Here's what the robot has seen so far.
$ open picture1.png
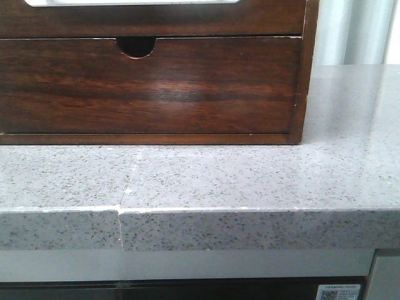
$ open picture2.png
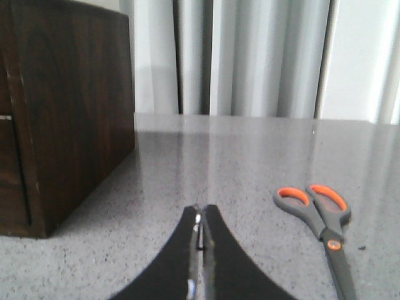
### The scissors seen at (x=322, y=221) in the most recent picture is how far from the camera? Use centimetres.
roughly 30.3 cm

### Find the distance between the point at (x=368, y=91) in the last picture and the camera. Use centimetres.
roughly 70.1 cm

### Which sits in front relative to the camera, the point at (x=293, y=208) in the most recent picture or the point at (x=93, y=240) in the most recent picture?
the point at (x=93, y=240) in the most recent picture

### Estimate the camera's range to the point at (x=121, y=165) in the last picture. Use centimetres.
roughly 45.3 cm

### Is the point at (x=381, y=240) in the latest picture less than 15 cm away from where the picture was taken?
no

